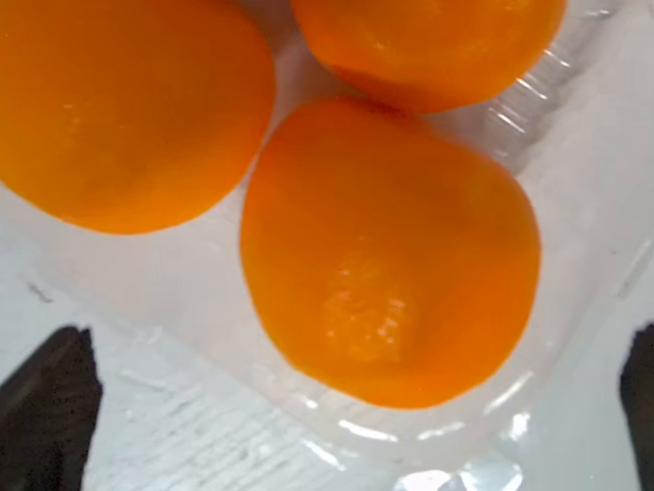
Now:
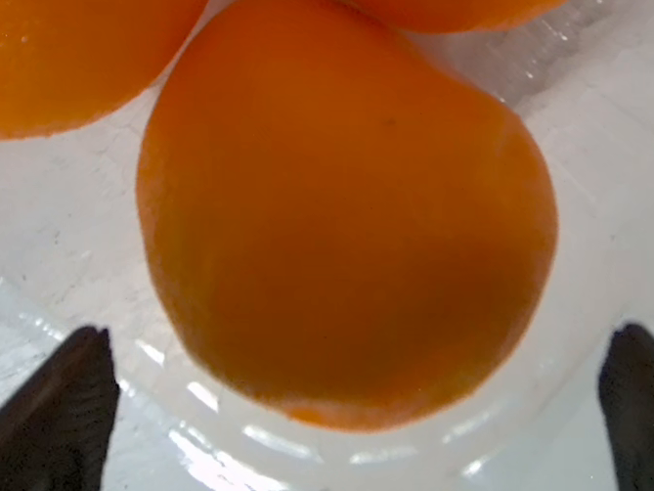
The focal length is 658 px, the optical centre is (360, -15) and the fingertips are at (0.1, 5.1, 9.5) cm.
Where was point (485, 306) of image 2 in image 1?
[490, 305]
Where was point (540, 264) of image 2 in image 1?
[531, 270]
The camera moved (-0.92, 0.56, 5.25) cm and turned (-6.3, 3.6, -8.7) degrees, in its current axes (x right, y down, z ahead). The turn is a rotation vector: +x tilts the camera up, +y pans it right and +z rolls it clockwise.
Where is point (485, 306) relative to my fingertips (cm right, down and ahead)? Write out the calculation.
Match in image 1: (490, 305)
Lens distortion: small
Without the rotation = (490, 305) rotated by (6.3, -3.6, 8.7) degrees = (401, 230)
Disparity in x = 401 - 485 = -84 px
Pixels from centre = 401 - 360 = 41 px
Depth = (focal length * move right - pixels from centre * move ahead) / disparity = (658 * (-0.92) - 41 * 5.25) / (-84) = (-605.36 - 215.25) / (-84) = -820.61 / (-84) = 9.8 cm
Right of the camera ~ 1.9 cm
Down from the camera ~ 4.5 cm
Offset = (right, down, depth) - fingertips = (1.9, 4.5, 9.8) - (0.1, 5.1, 9.5) = (1.8, -0.6, 0.3) cm
Would closing now pinch that exact spot? maybe
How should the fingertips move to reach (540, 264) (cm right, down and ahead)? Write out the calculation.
Match in image 1: (531, 270)
Lens distortion: small
Without the rotation = (531, 270) rotated by (6.3, -3.6, 8.7) degrees = (444, 203)
Disparity in x = 444 - 540 = -96 px
Pixels from centre = 444 - 360 = 84 px
Depth = (focal length * move right - pixels from centre * move ahead) / disparity = (658 * (-0.92) - 84 * 5.25) / (-96) = (-605.36 - 441) / (-96) = -1046.36 / (-96) = 10.9 cm
Right of the camera ~ 3.0 cm
Down from the camera ~ 4.3 cm
Offset = (right, down, depth) - fingertips = (3.0, 4.3, 10.9) - (0.1, 5.1, 9.5) = (2.9, -0.8, 1.4) cm
Would closing now pinch that exact spot? no
